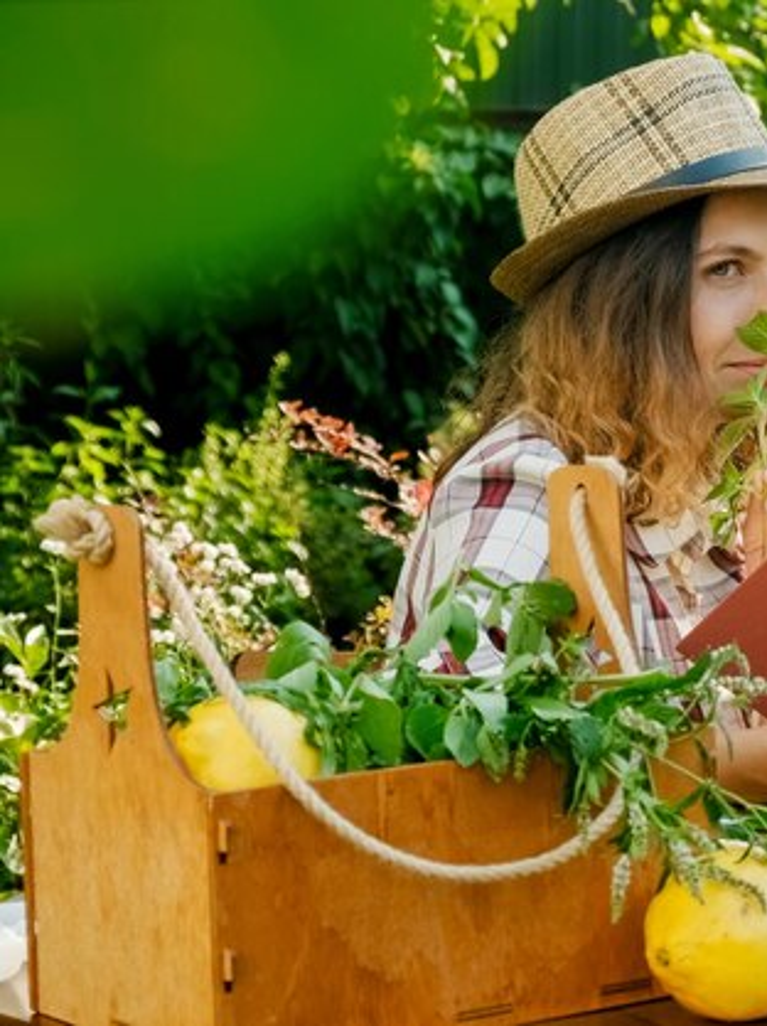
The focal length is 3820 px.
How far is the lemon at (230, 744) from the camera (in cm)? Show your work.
Edge pixels: (171, 744), (311, 745)
Actual size ≈ 6.3 cm
Size in the image = √((311 - 171)² + (745 - 744)²) = 140 px
Depth = focal length × actual size / size in the image = 3820 × 6.3 / 140 = 171.9 cm
